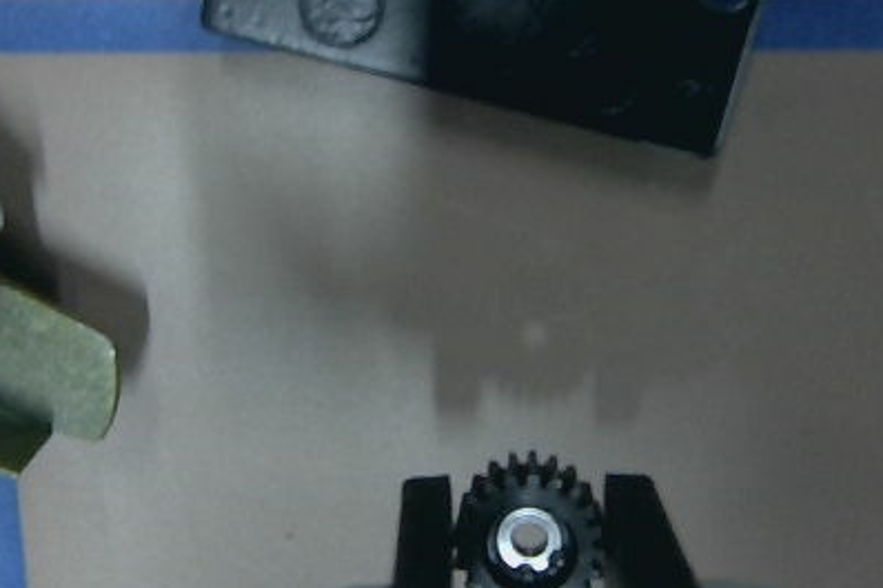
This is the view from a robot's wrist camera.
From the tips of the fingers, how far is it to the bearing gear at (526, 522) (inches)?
Roughly 0.6 inches
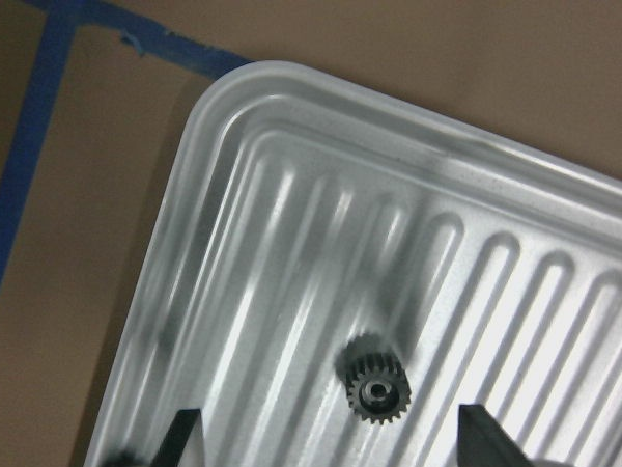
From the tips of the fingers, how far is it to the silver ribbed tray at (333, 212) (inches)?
Roughly 2.8 inches
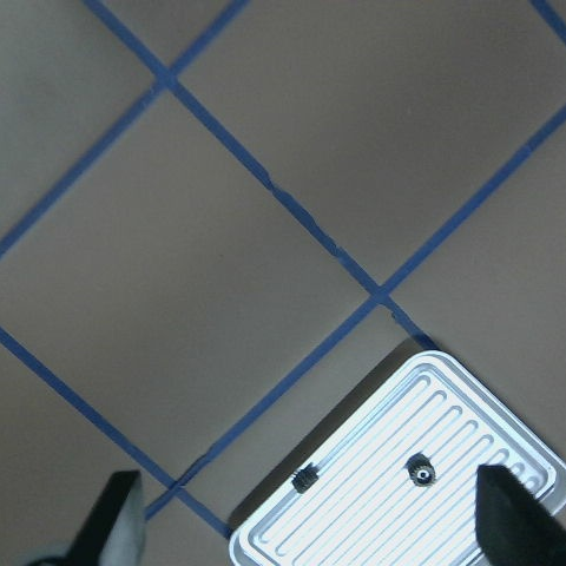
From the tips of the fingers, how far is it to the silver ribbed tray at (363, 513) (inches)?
Roughly 14.0 inches
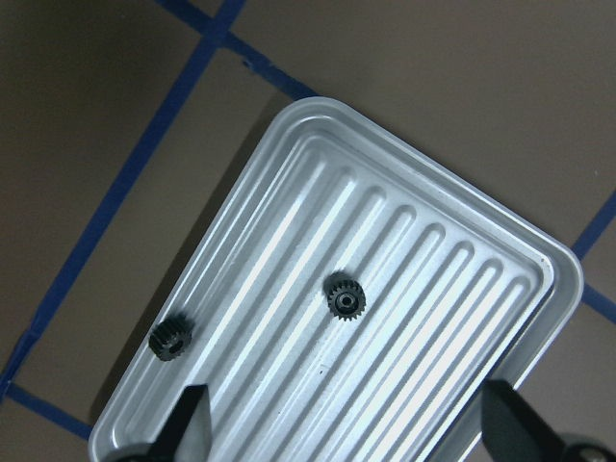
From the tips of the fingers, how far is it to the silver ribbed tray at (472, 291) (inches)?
Roughly 5.2 inches
